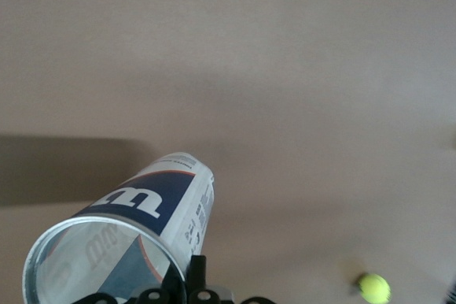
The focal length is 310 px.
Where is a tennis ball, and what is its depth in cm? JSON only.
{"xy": [374, 288], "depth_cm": 70.8}
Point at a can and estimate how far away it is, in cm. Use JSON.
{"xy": [88, 261], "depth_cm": 17.6}
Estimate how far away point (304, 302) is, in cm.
66.4
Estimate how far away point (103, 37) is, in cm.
30.5
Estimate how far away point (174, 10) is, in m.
0.328
